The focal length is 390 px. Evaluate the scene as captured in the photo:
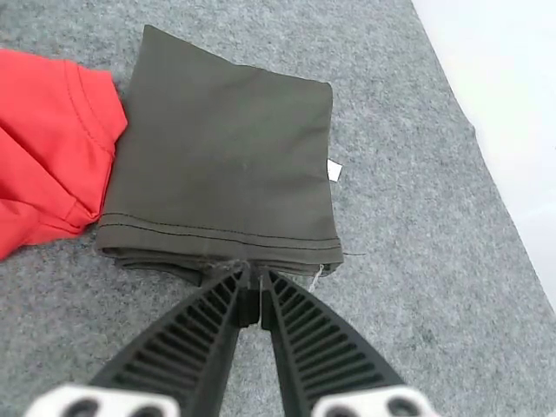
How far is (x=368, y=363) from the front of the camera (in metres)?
0.086

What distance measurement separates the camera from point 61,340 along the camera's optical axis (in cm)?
19.8

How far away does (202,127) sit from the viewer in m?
0.262

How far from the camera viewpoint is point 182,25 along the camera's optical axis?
31.4 cm

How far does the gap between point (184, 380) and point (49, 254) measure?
6.63 inches

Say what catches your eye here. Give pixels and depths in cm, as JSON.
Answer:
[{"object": "olive shirt", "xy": [227, 165], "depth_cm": 25.8}]

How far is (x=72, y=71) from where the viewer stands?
0.718 feet

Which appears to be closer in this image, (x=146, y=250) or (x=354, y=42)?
(x=146, y=250)

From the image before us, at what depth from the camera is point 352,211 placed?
1.093 ft

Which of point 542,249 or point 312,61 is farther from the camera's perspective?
point 542,249

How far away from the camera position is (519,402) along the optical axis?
34.7 cm

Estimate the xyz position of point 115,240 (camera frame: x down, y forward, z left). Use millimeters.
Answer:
(16, 196, 85)

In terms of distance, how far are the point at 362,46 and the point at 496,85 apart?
15.8cm

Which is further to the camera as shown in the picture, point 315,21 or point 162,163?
point 315,21

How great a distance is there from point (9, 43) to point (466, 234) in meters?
0.407

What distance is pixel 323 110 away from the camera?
308 mm

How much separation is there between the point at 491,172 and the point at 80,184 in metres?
0.433

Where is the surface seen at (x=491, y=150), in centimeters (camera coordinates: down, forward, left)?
(-6.8, 45.7, -23.7)
